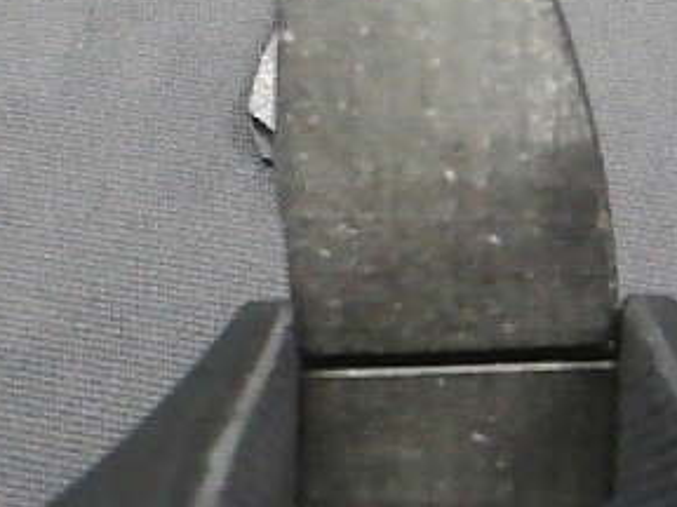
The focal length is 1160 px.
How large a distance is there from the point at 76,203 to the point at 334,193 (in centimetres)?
27.6

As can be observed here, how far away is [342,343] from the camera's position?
0.393ft

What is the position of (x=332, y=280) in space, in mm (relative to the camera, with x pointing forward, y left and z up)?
(119, 1, -3)

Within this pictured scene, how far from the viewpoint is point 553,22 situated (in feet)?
0.377

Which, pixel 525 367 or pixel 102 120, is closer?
pixel 525 367

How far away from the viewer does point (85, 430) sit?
0.350 meters

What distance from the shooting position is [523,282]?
11.9 cm

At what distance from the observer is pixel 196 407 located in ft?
0.329

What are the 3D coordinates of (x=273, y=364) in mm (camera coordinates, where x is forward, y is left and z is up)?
(109, 6, -10)

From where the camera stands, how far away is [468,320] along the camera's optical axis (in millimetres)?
119

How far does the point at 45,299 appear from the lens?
36.8 centimetres

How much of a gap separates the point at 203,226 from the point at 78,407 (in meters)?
0.063

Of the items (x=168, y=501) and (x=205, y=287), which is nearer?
(x=168, y=501)

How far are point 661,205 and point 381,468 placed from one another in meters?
0.255

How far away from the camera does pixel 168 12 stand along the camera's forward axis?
408 millimetres

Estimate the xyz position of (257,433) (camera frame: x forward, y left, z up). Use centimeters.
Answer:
(10.1, 0.7, -1.5)

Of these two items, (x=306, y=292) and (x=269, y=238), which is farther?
(x=269, y=238)

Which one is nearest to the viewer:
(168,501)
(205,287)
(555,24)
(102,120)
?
(168,501)

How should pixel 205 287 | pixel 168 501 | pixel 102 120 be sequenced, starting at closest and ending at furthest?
pixel 168 501 < pixel 205 287 < pixel 102 120

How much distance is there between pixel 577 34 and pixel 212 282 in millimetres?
147

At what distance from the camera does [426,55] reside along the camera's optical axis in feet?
0.375

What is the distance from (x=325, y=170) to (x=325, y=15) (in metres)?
0.015
